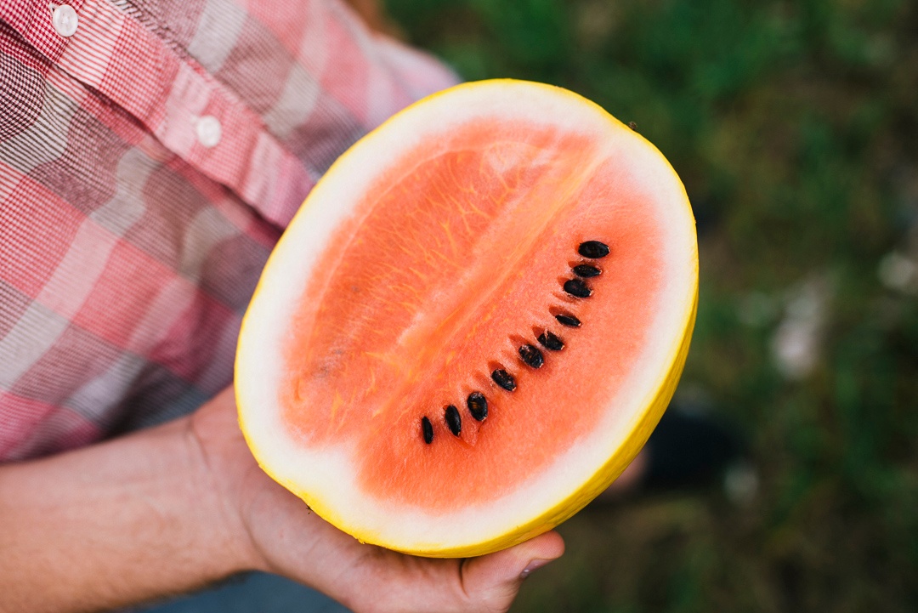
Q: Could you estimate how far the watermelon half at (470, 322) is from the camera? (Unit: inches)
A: About 11.9 in from the camera.
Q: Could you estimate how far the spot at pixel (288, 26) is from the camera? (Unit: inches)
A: About 12.3 in from the camera.
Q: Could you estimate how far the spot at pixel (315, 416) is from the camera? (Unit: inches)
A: About 11.8 in from the camera.
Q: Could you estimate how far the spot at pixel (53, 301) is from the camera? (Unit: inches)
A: About 11.4 in from the camera.
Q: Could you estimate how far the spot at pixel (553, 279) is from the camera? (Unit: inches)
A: About 11.7 in from the camera.
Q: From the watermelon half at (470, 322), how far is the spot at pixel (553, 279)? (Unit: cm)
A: I'd say 3.4 cm.
